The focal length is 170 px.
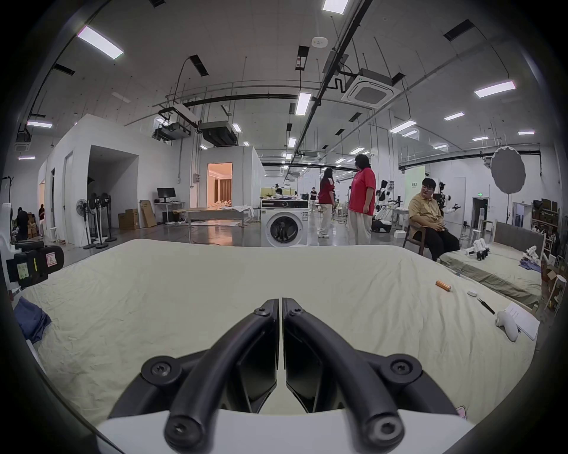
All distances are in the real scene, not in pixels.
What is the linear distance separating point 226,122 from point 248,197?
3.140 metres

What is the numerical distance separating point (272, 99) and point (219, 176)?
13.714 ft

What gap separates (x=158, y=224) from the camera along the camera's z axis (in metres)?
4.867

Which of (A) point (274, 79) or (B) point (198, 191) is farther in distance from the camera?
(B) point (198, 191)

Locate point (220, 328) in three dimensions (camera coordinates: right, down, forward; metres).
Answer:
(-0.149, 0.238, 0.330)

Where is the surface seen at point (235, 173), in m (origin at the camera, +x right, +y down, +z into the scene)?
(-2.062, -2.243, 6.632)

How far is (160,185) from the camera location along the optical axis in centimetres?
498.3

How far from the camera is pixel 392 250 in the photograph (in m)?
0.944

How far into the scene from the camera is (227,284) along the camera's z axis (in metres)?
0.541

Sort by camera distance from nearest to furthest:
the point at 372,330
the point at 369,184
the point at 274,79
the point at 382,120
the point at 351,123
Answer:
1. the point at 372,330
2. the point at 369,184
3. the point at 274,79
4. the point at 382,120
5. the point at 351,123

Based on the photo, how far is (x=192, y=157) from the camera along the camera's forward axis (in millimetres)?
5704

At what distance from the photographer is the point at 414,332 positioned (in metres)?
0.275

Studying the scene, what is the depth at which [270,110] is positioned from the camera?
6944 mm

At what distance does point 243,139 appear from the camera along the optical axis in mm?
8315

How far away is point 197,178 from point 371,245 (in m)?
7.127

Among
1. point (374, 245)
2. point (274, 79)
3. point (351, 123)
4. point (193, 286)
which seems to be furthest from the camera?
point (351, 123)

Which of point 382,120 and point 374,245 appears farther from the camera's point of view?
point 382,120

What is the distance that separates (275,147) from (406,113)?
6987 mm

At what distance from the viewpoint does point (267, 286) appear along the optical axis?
1.796 feet

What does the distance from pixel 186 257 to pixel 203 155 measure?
23.269 ft

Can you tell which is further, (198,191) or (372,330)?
(198,191)

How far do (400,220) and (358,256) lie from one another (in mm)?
6274

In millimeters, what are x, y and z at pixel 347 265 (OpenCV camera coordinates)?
(294, 177, 731)
